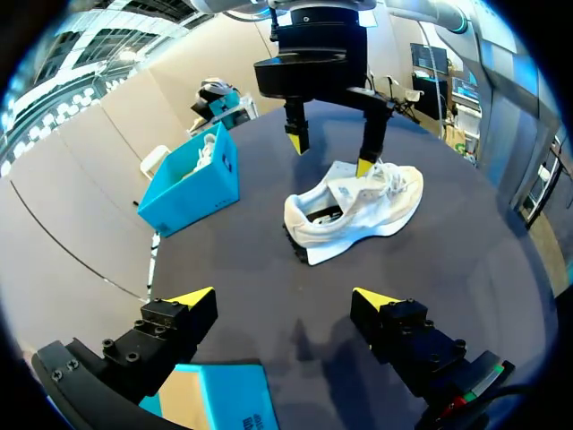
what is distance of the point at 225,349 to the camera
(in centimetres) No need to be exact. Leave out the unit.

27

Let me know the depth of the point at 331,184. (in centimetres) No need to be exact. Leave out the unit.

29

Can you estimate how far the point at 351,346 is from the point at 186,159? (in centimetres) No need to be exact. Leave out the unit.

86

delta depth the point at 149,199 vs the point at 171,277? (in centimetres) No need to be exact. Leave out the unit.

9

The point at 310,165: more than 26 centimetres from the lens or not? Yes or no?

Yes.

